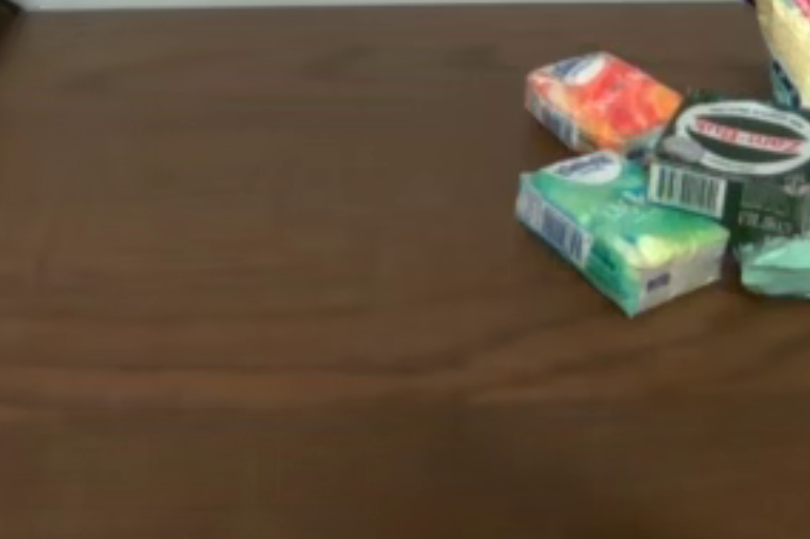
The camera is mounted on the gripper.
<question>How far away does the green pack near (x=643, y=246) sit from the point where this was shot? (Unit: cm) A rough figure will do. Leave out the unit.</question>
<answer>36</answer>
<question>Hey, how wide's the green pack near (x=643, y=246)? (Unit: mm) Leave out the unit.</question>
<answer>41</answer>
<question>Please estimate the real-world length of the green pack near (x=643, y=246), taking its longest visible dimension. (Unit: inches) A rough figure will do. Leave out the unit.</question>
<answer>3</answer>
